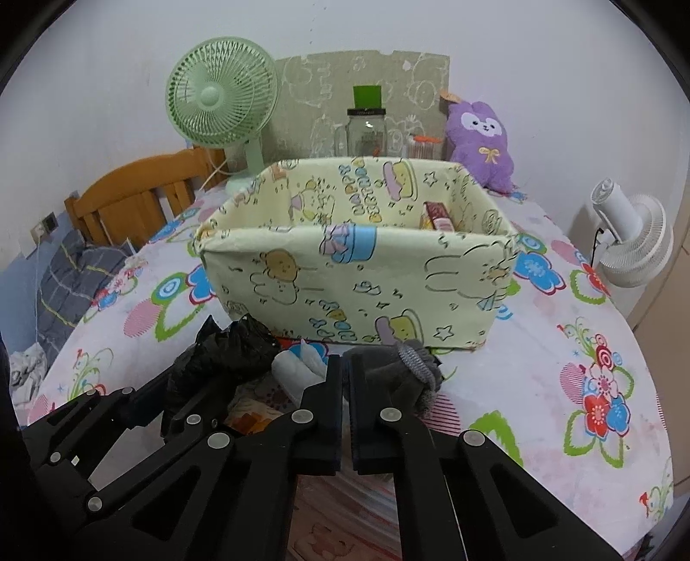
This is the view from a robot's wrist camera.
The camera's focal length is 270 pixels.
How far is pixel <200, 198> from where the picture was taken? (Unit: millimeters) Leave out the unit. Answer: 496
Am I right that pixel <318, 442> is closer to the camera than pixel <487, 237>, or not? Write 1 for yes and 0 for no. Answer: 1
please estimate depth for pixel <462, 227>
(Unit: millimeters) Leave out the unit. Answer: 196
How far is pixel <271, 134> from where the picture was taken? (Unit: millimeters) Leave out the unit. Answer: 541
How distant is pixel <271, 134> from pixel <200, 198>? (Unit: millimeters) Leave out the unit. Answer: 230
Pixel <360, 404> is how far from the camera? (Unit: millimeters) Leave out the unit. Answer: 85
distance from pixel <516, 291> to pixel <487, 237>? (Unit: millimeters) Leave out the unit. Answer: 146
